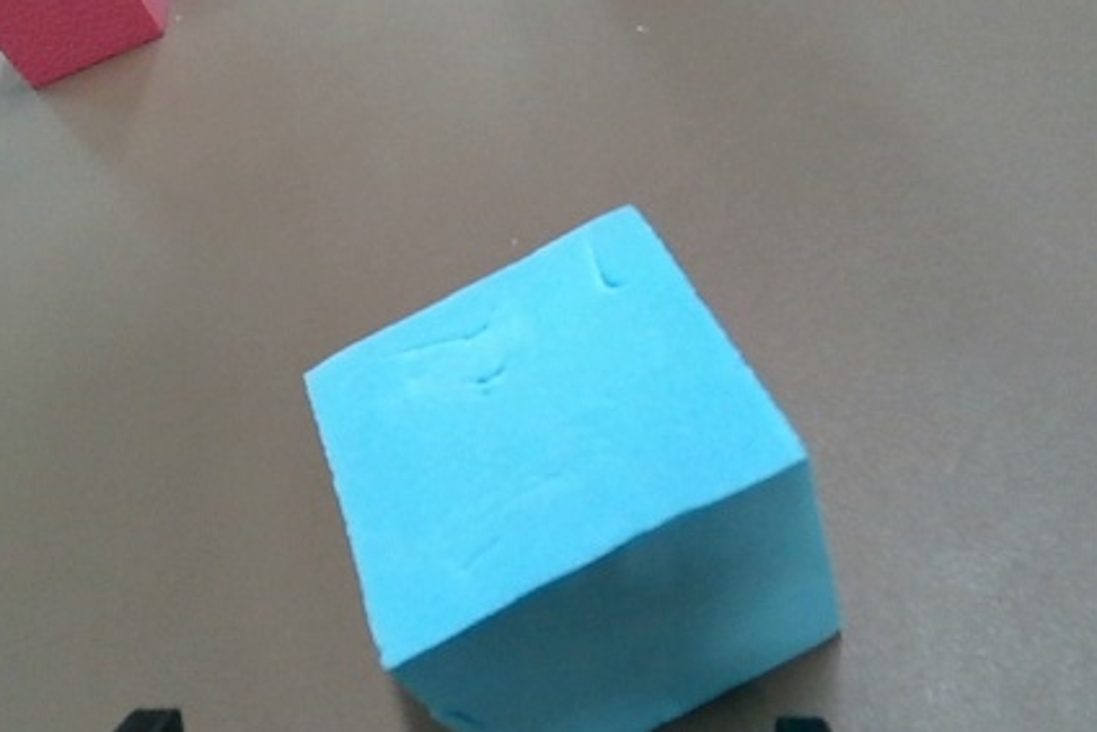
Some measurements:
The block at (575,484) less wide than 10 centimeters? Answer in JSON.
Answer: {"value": true}
